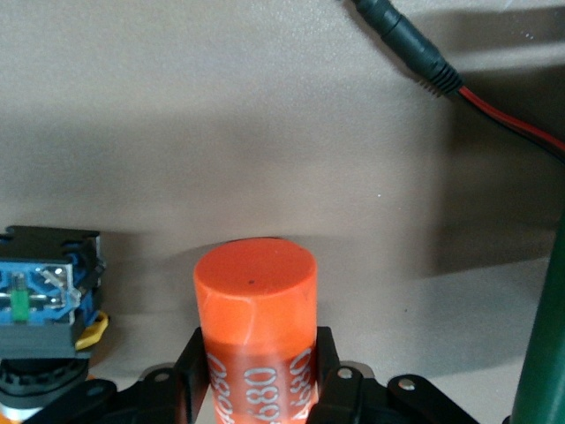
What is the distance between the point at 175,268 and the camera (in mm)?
149

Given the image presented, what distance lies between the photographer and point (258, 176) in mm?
140

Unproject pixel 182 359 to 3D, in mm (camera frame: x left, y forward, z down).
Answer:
(39, 130, 55)

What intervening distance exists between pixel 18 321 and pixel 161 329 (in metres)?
0.057

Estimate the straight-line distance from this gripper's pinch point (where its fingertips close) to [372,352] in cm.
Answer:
6.3

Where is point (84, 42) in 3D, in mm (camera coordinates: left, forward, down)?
(67, 113, -58)

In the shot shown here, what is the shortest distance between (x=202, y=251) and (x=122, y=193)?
40mm

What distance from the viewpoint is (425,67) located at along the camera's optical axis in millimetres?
129

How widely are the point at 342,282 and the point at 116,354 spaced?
0.369 ft

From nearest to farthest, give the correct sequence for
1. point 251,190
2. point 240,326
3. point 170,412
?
1. point 170,412
2. point 240,326
3. point 251,190

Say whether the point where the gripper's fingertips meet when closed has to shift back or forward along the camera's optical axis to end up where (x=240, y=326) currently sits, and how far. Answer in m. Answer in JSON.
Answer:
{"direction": "back", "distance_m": 0.048}

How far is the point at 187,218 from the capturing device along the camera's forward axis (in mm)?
141

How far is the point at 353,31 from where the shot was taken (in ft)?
0.410

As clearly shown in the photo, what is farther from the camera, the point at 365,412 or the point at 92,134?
the point at 92,134

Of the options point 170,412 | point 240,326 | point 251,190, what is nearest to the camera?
point 170,412

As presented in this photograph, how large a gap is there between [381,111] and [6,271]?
14.6 cm

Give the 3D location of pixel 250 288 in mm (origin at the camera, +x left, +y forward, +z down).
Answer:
(12, 116, 25)

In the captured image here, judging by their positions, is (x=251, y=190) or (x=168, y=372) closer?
(x=168, y=372)

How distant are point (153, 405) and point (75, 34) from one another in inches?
4.69

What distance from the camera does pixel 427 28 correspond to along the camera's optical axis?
5.08 inches

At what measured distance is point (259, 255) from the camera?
136mm

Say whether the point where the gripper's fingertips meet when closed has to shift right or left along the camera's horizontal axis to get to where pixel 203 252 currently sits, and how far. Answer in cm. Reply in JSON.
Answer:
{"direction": "left", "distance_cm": 2.5}

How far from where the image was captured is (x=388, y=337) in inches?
7.24

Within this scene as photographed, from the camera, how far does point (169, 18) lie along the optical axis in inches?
4.50

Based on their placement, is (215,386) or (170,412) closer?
(170,412)

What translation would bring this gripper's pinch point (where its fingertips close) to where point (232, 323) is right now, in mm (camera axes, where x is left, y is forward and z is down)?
(8, -47, -25)
